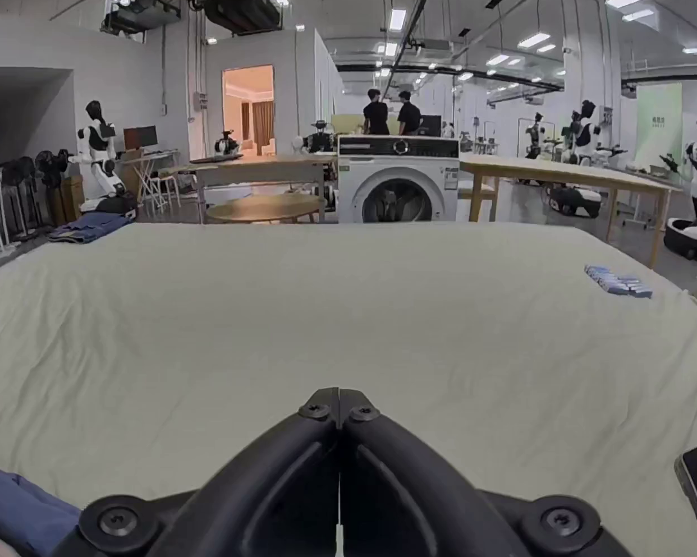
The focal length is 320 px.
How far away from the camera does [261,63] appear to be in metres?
5.177

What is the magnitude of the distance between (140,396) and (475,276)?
2.040ft

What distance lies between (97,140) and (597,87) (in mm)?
8153

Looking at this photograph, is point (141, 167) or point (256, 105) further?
point (256, 105)

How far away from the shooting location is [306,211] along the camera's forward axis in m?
1.765

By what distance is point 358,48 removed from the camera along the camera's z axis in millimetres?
7261

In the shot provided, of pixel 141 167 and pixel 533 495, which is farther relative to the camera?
pixel 141 167

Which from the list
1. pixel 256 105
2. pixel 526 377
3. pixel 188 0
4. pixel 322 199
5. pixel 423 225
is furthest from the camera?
pixel 256 105

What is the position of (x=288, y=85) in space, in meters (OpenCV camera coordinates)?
(-1.169, -3.748, 5.385)

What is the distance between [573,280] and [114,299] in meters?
0.964

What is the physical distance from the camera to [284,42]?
16.407 feet

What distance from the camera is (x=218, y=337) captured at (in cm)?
44.0

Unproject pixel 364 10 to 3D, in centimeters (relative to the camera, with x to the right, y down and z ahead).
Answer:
(48.5, -705.8, 645.6)

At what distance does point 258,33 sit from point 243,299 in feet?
22.028

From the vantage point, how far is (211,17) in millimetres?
3828

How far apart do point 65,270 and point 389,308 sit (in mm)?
819

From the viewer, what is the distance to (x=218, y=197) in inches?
142.30

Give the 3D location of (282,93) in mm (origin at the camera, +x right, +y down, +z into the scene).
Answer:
(-1287, -3614, 5461)

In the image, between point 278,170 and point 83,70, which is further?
point 83,70

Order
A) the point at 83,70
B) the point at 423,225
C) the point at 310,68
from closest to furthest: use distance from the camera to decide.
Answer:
the point at 423,225 < the point at 83,70 < the point at 310,68

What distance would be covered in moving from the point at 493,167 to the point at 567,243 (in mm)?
701

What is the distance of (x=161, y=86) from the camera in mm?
4664

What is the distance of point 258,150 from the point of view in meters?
6.485
